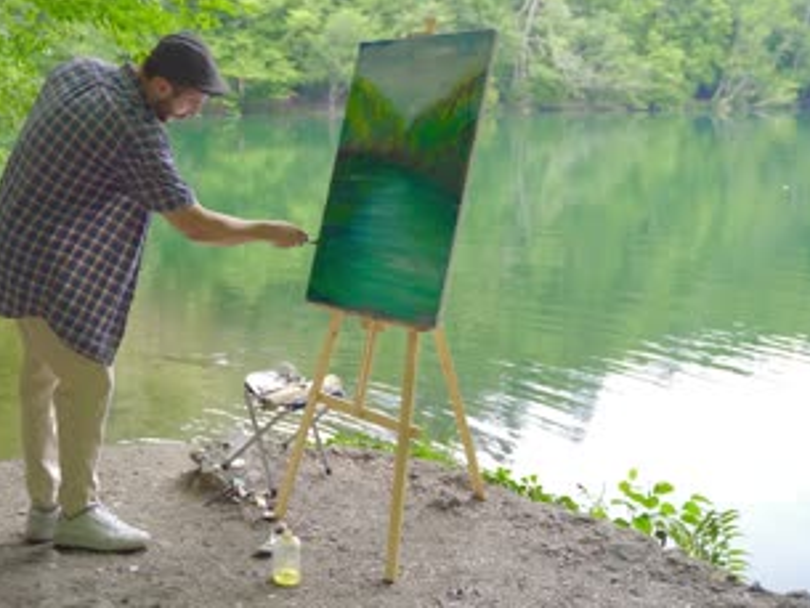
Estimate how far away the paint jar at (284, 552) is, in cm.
371.3
